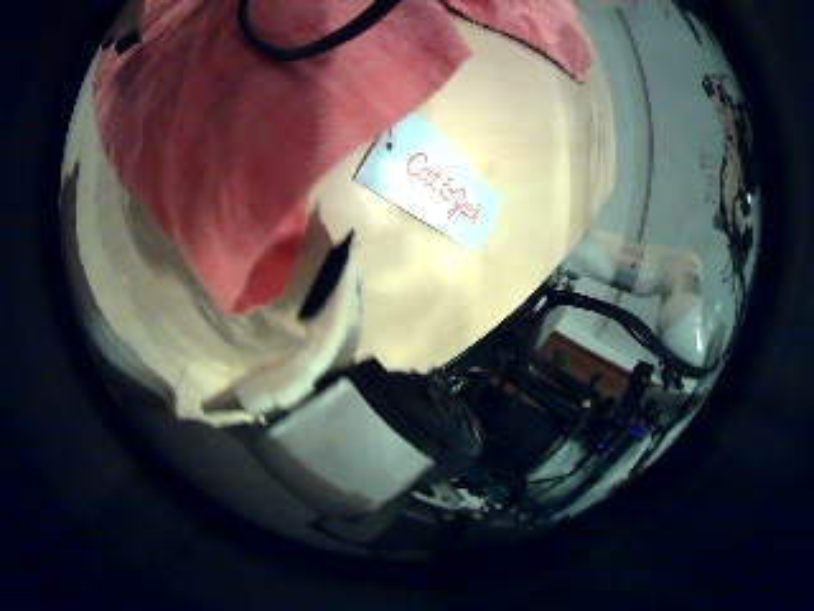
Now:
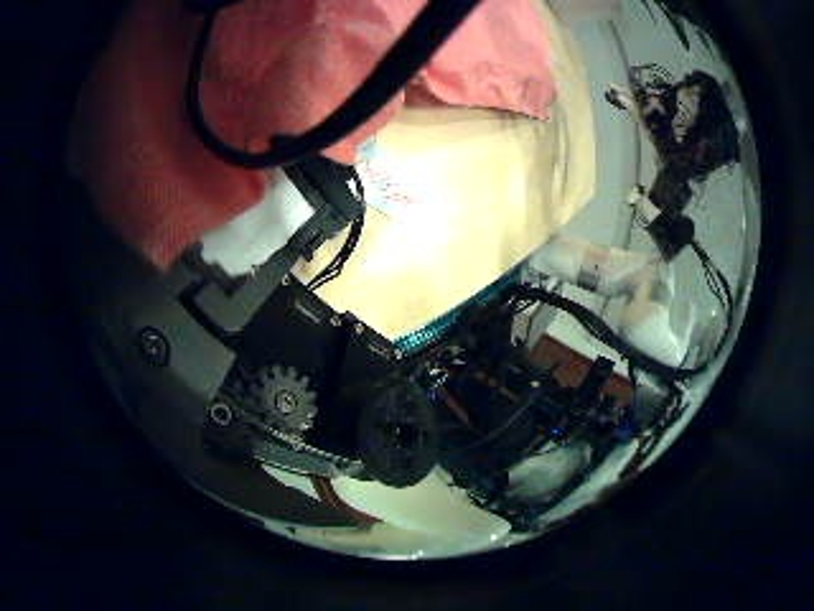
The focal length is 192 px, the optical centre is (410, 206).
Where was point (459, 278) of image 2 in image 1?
[506, 288]
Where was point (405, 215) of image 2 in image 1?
[450, 200]
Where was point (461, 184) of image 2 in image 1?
[517, 158]
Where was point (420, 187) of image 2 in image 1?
[471, 156]
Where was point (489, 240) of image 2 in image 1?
[539, 235]
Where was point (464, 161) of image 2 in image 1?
[519, 126]
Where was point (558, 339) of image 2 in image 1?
[570, 339]
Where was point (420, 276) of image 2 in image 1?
[464, 292]
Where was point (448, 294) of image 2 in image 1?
[493, 309]
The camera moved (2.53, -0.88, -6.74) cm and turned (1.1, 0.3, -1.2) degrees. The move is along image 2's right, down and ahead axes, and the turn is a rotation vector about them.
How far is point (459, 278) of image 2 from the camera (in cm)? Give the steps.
Same point in image 1: (506, 288)
Lens distortion: too large to triangulate
Depth ≈ 22.1 cm
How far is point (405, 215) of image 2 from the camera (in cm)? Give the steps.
Same point in image 1: (450, 200)
Lens distortion: small
Corrected for the turn = (450, 200) rotated by (-1.1, -0.3, 1.2) degrees = (449, 205)
Shift in x = 449 - 405 = 44 px
Pixels from centre = 449 - 410 = 39 px
Depth = (focal length × move right - pixels from centre × move ahead) / shift = (192 × 2.53 - 39 × (-6.74)) / 44 = (485.76 - (-262.86)) / 44 = 748.62 / 44 = 17.0 cm
